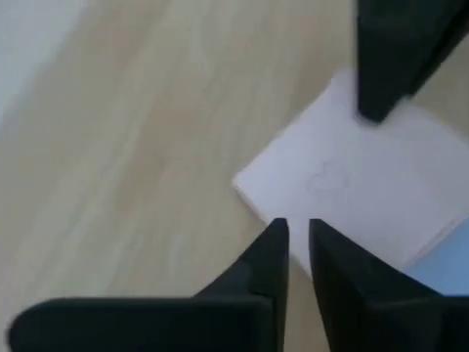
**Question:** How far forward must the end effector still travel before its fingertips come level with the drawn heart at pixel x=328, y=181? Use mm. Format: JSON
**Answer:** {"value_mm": 23}

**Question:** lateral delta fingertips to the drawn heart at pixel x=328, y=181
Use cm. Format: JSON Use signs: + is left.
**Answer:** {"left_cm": -1.3}

